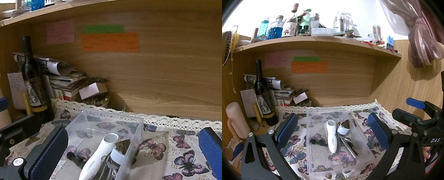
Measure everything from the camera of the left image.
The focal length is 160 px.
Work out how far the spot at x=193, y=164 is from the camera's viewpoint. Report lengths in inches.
about 11.2in
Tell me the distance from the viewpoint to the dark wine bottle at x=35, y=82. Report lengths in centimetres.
about 44.5cm
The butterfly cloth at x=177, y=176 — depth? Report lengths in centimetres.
about 26.7cm
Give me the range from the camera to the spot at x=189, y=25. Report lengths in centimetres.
about 37.3cm
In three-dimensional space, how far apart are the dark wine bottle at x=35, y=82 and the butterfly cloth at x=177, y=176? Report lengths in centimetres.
about 45.4cm
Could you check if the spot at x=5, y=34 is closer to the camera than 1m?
yes
